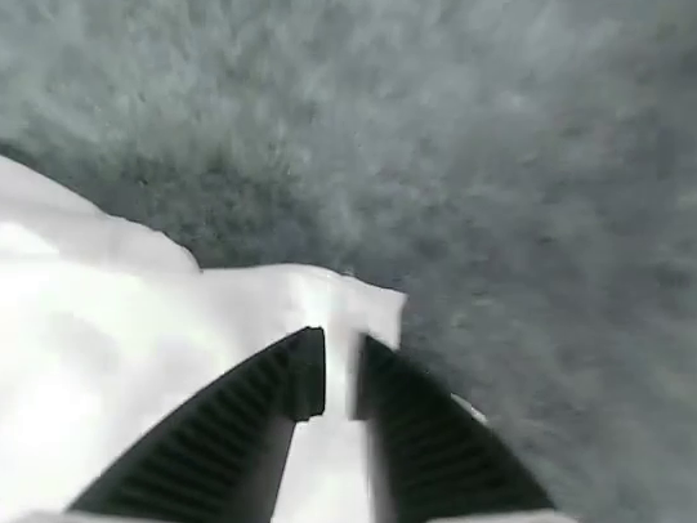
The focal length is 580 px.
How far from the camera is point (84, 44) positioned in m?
0.127

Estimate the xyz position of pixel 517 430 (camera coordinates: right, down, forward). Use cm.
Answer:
(4.7, 4.7, 16.3)

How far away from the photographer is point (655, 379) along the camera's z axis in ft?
0.523

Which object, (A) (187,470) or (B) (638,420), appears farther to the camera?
(B) (638,420)

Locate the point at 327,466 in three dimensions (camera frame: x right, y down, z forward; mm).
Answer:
(-5, 52, 147)

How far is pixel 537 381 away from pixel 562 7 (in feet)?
0.310

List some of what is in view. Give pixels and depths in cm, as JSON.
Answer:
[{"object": "white shirt", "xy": [89, 366], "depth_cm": 13.8}]

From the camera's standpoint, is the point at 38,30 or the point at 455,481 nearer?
the point at 455,481

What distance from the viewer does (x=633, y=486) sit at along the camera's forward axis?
17.0cm

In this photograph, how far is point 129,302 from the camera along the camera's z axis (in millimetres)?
133

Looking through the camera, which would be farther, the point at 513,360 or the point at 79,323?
the point at 513,360

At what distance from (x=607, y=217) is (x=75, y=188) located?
12.9 cm

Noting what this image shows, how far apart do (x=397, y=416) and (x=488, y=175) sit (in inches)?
2.58

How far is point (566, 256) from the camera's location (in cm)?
14.7

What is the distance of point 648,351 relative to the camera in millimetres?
156

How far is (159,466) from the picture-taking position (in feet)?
0.291

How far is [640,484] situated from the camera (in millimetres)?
170
